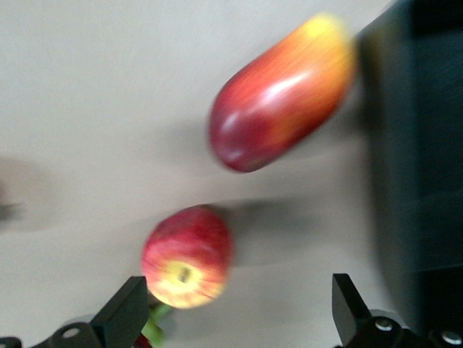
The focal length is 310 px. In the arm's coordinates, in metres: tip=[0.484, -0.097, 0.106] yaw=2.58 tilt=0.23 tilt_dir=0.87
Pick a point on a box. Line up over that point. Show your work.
Box: at (454, 143)
Where the gripper would land: (253, 193)
Gap right in the picture ≈ 0.167 m
Gap up in the picture ≈ 0.041 m
Picture right, in the arm's axes = (cos(yaw), sin(yaw)) = (cos(2.58), sin(2.58)) = (-0.846, 0.533)
Picture up, in the arm's axes = (-sin(yaw), cos(yaw)) = (-0.533, -0.846)
Move = gap right · picture right + gap up · picture up = 0.167 · (-0.846, 0.533) + 0.041 · (-0.533, -0.846) = (-0.163, 0.054) m
New position = tip + move = (0.484, -0.097) + (-0.163, 0.054) = (0.321, -0.043) m
Length of the move = √((-0.163)² + 0.054²) = 0.172 m
Lined up to begin with (within 0.02 m)? 0.172 ≥ 0.02, so no
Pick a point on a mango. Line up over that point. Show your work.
Mango: at (279, 96)
Where the gripper would land: (253, 193)
Gap right in the picture ≈ 0.022 m
Gap up in the picture ≈ 0.088 m
Picture right, in the arm's axes = (cos(yaw), sin(yaw)) = (cos(2.58), sin(2.58)) = (-0.846, 0.533)
Picture up, in the arm's axes = (-sin(yaw), cos(yaw)) = (-0.533, -0.846)
Move = gap right · picture right + gap up · picture up = 0.022 · (-0.846, 0.533) + 0.088 · (-0.533, -0.846) = (-0.066, -0.063) m
New position = tip + move = (0.484, -0.097) + (-0.066, -0.063) = (0.418, -0.160) m
Length of the move = √((-0.066)² + (-0.063)²) = 0.091 m
Lined up to begin with (within 0.02 m)? 0.091 ≥ 0.02, so no
